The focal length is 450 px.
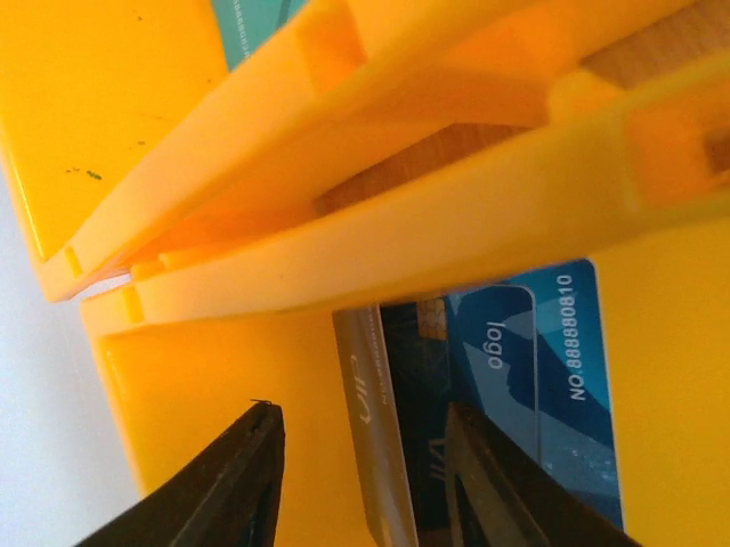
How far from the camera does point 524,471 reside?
66 mm

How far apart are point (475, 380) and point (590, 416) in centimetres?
2.6

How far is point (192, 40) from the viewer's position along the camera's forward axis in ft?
0.535

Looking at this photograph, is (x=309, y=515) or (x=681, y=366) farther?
(x=309, y=515)

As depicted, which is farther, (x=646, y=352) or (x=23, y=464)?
(x=23, y=464)

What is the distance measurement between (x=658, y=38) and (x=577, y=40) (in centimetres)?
1.7

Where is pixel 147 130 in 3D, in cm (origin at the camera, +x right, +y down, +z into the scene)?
(-7.0, -4.6, 14.5)

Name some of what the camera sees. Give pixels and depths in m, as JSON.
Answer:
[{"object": "grey card", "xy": [374, 456], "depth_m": 0.137}, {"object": "blue card", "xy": [536, 376], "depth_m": 0.099}]

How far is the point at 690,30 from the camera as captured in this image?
3.17 inches

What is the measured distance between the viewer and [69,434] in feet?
0.779

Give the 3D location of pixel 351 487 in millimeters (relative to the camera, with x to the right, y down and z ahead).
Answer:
(-3, 70, 143)

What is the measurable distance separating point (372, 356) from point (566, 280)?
5.9 centimetres

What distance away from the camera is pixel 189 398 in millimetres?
112

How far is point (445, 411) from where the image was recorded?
117 millimetres

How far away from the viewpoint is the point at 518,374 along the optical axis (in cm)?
10.1

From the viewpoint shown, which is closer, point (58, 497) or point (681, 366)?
point (681, 366)

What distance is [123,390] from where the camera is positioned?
4.04 inches

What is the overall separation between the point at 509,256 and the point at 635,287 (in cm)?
6.3
